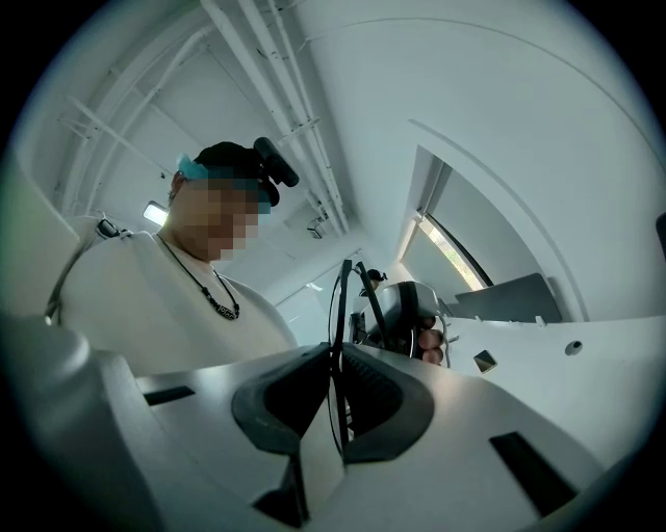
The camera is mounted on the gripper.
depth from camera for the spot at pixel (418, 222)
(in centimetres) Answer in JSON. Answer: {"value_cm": 139.2}
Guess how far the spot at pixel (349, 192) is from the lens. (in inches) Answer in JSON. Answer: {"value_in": 91.8}
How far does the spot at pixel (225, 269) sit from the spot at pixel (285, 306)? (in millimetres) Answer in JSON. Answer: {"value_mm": 1578}
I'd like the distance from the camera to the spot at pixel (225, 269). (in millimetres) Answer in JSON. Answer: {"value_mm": 2934}
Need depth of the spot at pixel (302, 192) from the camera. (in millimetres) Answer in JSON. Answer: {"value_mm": 2388}
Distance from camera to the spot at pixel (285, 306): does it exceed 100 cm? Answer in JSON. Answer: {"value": true}
